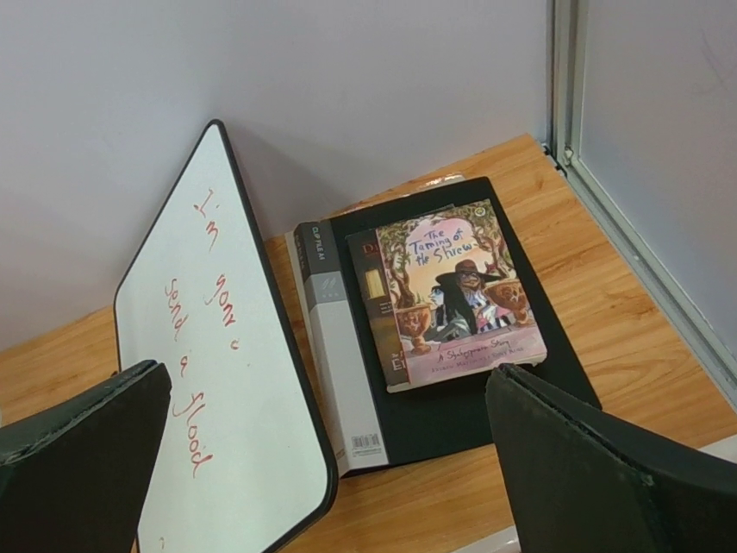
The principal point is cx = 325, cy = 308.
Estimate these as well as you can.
Could you estimate how far the book is from the gripper's fingertips in each direction? Please give signed x, y, z in mm, where the axes are x right, y down, z forward. -> (133, -28, 416)
